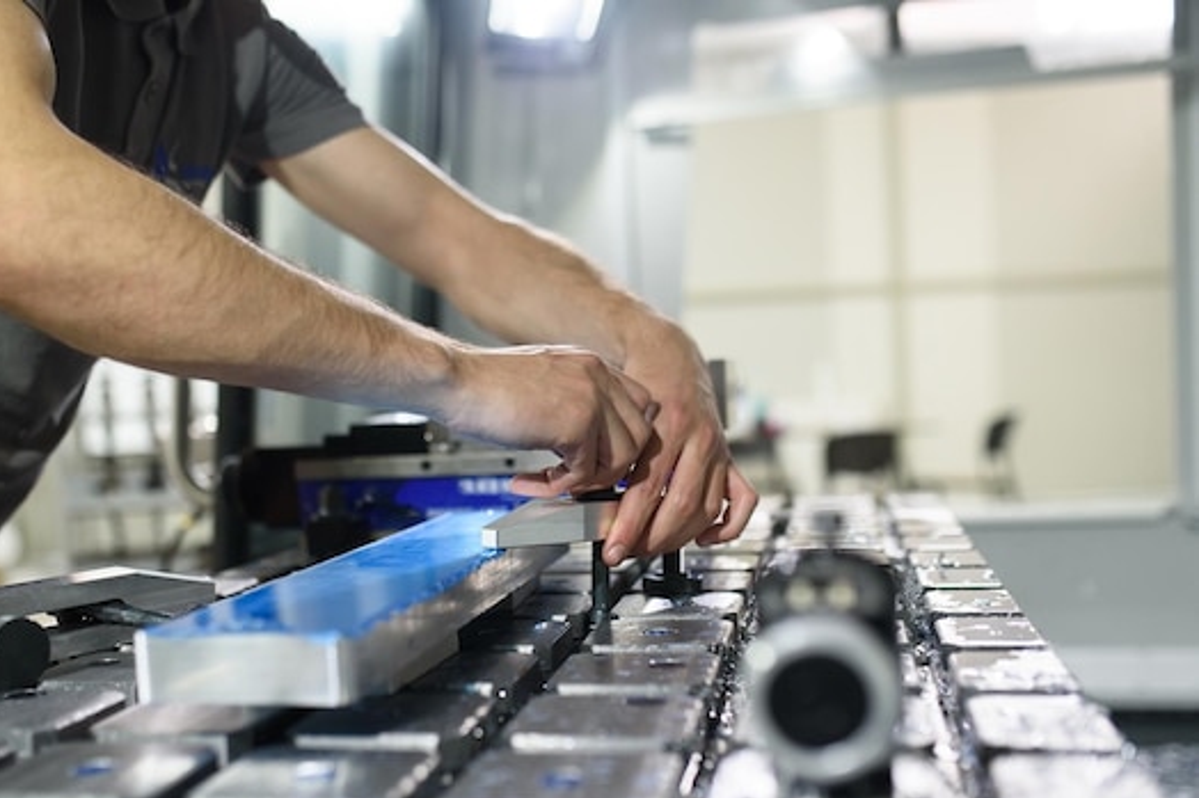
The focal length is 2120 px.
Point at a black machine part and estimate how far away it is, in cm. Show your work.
Location: (827, 668)
Edge pixels: (824, 552), (829, 787)
Apparent size = sqrt((829 - 824)^2 + (787 - 552)^2) = 235 px
True size ≈ 10.7 cm
Distance from the camera = focal length * true size / apparent size = 2120 * 10.7 / 235 = 96.5 cm
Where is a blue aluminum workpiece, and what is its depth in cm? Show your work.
Location: (337, 620)
Edge pixels: (140, 689), (561, 547)
Apparent size = sqrt((561 - 140)^2 + (689 - 547)^2) = 444 px
True size ≈ 23.6 cm
Distance from the camera = focal length * true size / apparent size = 2120 * 23.6 / 444 = 112.7 cm
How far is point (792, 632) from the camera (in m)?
0.949
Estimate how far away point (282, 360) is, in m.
1.330
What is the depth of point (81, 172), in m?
1.261
